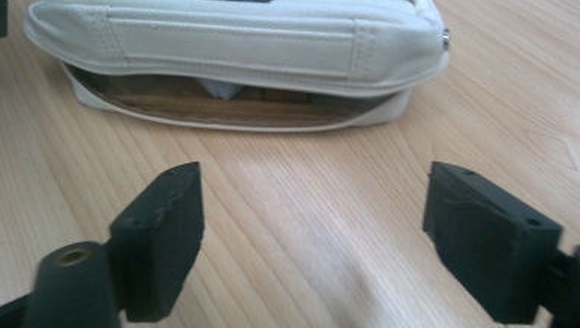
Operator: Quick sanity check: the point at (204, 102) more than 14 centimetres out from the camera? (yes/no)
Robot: yes
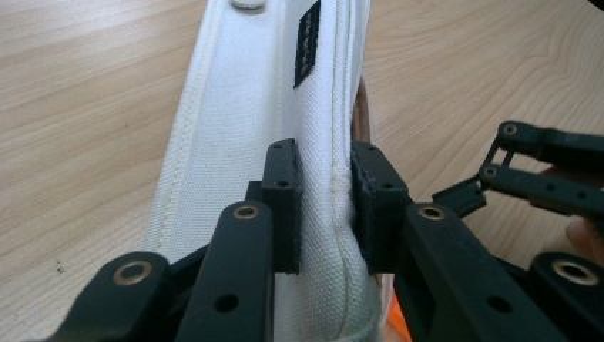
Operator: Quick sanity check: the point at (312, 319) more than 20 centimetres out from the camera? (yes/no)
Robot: no
